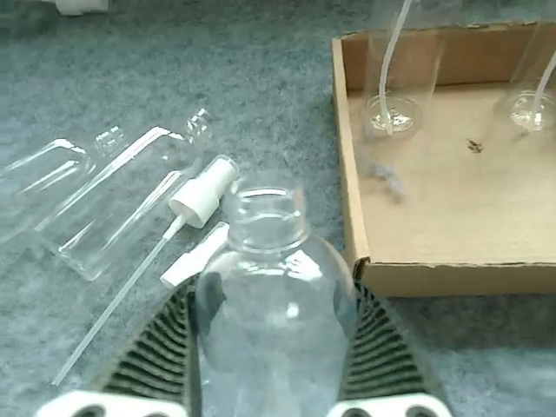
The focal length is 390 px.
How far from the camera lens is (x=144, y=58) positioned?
0.311m

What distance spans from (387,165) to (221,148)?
105 millimetres

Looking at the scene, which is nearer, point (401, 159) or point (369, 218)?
point (369, 218)

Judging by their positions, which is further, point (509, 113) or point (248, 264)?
point (509, 113)

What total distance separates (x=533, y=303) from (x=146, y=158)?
231mm

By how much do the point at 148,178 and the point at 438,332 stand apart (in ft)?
0.604

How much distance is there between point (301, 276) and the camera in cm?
10.1

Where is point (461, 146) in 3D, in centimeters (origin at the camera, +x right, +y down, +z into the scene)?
(10.4, -3.8, 23.6)

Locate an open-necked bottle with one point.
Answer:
(270, 251)

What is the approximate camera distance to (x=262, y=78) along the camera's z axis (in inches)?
11.32

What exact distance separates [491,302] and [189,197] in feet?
0.520

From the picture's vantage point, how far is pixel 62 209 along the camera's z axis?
235mm

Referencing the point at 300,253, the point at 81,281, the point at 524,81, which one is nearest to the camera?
the point at 300,253

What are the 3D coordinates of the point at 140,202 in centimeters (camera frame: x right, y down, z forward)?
(-8.8, -0.4, 23.4)

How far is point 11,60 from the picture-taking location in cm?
32.4

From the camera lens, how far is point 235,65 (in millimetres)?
297

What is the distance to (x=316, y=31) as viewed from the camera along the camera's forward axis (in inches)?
12.31

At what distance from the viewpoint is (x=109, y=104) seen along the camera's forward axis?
28.4 cm
